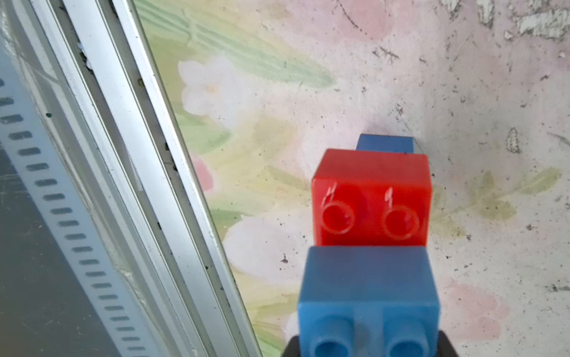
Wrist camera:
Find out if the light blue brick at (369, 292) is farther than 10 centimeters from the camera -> no
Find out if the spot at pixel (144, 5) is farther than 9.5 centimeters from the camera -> yes
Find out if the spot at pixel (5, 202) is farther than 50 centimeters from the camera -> no
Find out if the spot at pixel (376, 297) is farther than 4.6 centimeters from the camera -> yes
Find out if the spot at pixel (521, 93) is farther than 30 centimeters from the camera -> no
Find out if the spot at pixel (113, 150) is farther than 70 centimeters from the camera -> no
